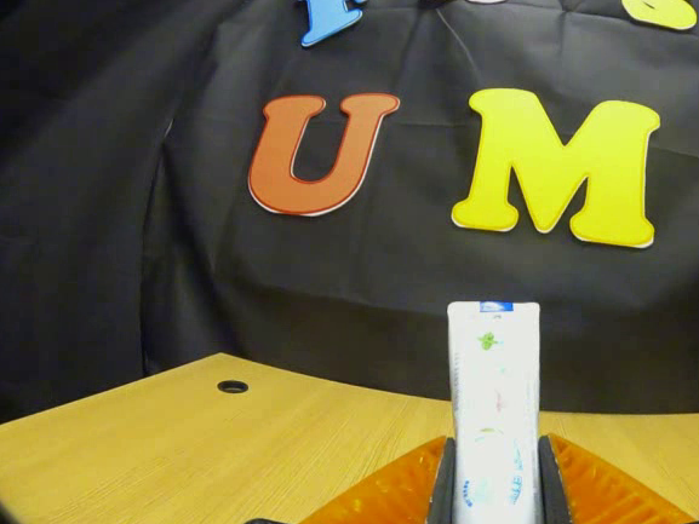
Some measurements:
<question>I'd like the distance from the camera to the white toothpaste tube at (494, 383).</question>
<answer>11.6 centimeters.</answer>
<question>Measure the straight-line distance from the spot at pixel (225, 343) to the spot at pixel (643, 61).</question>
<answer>105.5 centimeters.</answer>
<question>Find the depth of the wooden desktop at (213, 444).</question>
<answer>41.3 centimeters.</answer>
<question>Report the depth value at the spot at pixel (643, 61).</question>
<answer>48.5 centimeters.</answer>
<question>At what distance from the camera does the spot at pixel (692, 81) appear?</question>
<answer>44.5 centimeters.</answer>
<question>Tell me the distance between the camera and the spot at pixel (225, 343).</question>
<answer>78.8 centimeters.</answer>
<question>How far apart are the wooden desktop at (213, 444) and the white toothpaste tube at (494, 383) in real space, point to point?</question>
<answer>42.7 centimeters.</answer>
